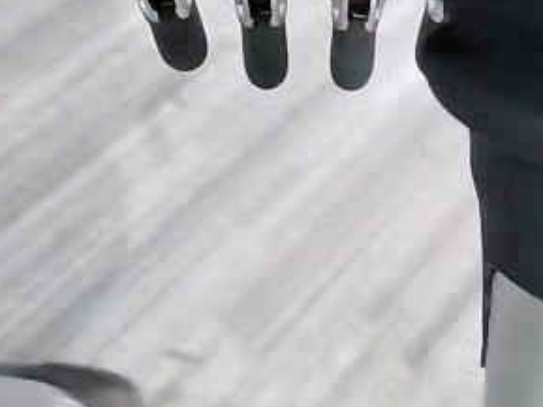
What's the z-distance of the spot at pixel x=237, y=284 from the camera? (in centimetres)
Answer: Approx. 60.1 cm
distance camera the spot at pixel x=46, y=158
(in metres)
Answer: Approx. 0.578 m
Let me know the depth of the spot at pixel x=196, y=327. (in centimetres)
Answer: Approx. 58.5 cm
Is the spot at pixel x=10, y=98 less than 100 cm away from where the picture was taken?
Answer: Yes
